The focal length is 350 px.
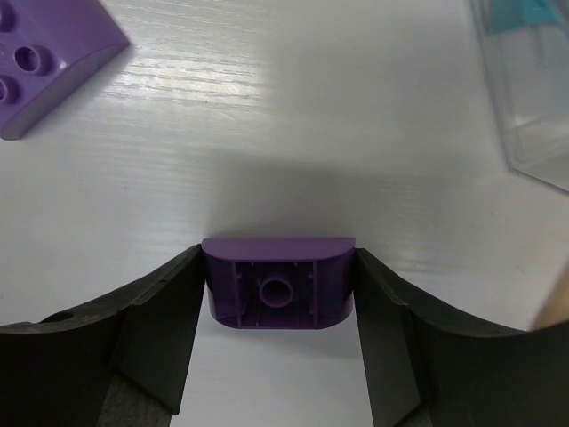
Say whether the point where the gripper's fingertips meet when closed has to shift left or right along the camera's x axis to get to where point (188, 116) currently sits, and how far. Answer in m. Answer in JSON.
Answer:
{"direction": "left", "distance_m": 0.035}

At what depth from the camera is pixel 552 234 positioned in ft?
0.50

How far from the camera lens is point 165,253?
6.18 inches

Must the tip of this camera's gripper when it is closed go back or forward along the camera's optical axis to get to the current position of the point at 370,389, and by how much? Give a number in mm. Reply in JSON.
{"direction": "back", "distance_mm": 37}

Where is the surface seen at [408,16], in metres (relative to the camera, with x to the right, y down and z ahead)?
(0.042, -0.070, 0.125)

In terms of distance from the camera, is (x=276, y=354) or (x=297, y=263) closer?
(x=297, y=263)

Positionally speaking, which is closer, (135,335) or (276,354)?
(135,335)

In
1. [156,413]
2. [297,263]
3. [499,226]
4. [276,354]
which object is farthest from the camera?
[276,354]

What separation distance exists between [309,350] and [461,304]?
7.7 cm

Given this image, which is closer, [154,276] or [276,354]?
[154,276]

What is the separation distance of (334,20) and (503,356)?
12.0cm

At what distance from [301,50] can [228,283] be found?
0.09m

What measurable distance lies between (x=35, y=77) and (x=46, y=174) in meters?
0.04

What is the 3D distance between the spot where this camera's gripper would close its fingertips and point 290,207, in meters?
0.02

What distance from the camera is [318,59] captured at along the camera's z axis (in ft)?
0.43

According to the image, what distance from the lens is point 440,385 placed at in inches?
2.39

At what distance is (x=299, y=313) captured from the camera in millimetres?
135

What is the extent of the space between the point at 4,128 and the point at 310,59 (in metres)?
0.11

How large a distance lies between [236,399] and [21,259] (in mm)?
126

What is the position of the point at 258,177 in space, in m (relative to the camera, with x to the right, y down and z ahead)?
(-0.014, -0.014, 0.145)

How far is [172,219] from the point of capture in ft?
0.50

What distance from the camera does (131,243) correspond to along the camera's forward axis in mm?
156

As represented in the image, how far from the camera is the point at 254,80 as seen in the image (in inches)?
5.23

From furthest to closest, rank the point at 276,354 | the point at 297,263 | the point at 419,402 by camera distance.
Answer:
1. the point at 276,354
2. the point at 297,263
3. the point at 419,402

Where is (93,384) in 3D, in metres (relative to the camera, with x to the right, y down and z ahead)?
(-0.038, 0.033, 0.065)

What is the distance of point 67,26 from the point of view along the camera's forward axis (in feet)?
0.38

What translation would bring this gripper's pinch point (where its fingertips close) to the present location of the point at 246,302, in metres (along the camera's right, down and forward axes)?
(-0.012, 0.016, -0.015)
